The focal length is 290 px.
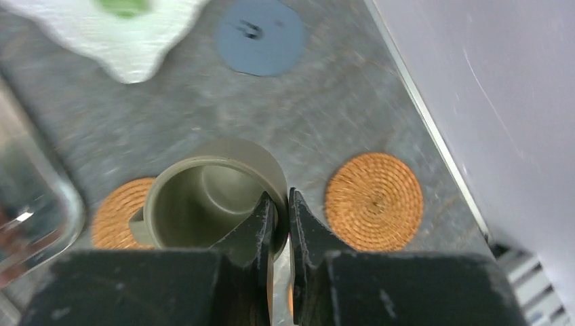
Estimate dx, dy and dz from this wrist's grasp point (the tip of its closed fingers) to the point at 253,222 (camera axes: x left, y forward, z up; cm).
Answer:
(1.0, -5.0, -0.3)

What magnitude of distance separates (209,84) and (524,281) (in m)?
0.411

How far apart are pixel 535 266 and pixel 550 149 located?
0.163m

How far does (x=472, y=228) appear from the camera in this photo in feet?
1.076

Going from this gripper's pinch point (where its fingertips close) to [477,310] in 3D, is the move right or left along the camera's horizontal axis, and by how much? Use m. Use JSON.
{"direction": "right", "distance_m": 0.022}

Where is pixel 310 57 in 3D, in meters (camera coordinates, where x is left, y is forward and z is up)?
(-0.025, 0.299, 0.109)

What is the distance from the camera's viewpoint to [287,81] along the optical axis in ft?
0.965

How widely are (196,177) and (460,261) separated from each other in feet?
0.484

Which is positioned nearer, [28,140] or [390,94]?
[28,140]

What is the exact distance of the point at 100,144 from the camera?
263 mm

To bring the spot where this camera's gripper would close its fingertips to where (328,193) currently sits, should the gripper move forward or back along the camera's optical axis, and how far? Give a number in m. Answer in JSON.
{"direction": "forward", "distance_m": 0.145}

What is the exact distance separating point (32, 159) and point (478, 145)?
1.439ft

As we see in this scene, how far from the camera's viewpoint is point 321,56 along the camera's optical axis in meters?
0.301

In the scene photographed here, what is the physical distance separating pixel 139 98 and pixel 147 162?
0.195ft

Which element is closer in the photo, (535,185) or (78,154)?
(78,154)

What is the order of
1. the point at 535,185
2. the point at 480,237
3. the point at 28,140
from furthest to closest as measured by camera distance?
the point at 480,237, the point at 535,185, the point at 28,140

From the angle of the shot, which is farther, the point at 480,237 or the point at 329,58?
the point at 480,237

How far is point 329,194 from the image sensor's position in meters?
0.295

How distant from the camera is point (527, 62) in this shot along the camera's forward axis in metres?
0.238

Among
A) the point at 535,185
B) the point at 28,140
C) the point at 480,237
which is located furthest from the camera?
the point at 480,237

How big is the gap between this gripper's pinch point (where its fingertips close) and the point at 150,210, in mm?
63

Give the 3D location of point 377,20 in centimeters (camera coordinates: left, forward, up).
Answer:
(-9.8, 31.4, 15.5)

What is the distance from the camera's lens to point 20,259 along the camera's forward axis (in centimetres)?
24.6

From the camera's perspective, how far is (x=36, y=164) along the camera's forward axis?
9.91 inches

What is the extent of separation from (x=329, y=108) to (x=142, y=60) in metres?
0.179

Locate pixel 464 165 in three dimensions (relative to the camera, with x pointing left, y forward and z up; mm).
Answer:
(-207, 339, -2)

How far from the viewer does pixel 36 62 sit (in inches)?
10.06
